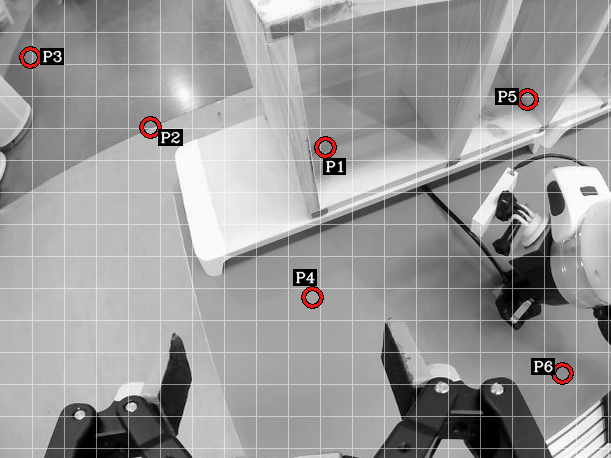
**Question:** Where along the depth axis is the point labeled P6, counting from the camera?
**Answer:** 37.9 cm

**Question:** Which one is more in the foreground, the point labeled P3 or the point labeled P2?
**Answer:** the point labeled P2

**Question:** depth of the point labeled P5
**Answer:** 45.8 cm

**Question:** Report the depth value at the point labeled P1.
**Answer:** 46.3 cm

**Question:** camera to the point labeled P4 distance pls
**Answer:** 46.0 cm

